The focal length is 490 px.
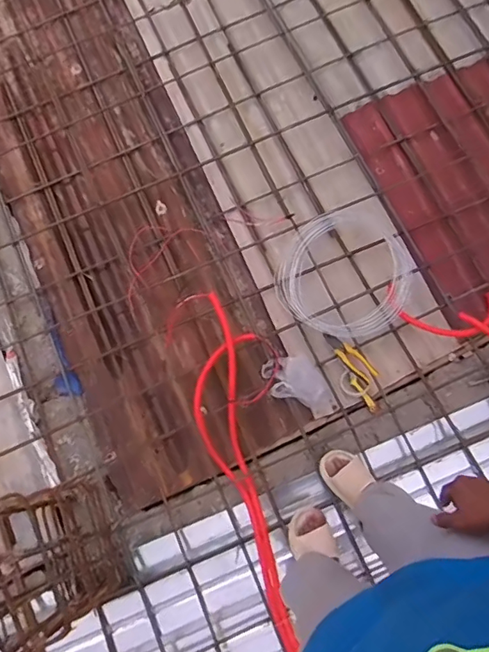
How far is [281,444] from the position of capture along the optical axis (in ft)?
4.984

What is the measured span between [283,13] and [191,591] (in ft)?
6.705

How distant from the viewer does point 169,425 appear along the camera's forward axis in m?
1.544

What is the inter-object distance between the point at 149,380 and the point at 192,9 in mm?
1449

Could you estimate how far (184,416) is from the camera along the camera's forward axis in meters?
1.544

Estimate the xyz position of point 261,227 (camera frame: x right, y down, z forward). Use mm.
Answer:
(57, -330, 1660)

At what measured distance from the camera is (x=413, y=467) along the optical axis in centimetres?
141.8

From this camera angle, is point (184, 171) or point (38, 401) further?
point (184, 171)

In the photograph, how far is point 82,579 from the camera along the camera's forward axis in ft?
4.476

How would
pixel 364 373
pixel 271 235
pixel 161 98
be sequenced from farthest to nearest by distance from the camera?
1. pixel 161 98
2. pixel 271 235
3. pixel 364 373

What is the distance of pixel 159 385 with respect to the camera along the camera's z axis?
156.7 centimetres

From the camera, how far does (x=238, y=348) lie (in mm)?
1583

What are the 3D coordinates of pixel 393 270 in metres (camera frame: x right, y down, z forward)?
(0.461, -0.172, 1.531)

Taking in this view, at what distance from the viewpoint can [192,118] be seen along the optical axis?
1.805 m

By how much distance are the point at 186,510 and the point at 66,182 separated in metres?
1.180

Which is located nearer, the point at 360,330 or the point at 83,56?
the point at 360,330

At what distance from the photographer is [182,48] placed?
1.882 metres

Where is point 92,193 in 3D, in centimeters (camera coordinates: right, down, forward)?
(-52.6, -46.0, 170.9)

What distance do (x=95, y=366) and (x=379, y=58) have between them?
1.480m

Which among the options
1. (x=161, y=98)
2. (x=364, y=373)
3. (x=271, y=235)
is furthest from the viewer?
(x=161, y=98)

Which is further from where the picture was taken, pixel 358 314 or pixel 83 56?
pixel 83 56

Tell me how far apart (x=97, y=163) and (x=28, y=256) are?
1.336ft

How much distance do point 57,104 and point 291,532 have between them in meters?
1.675
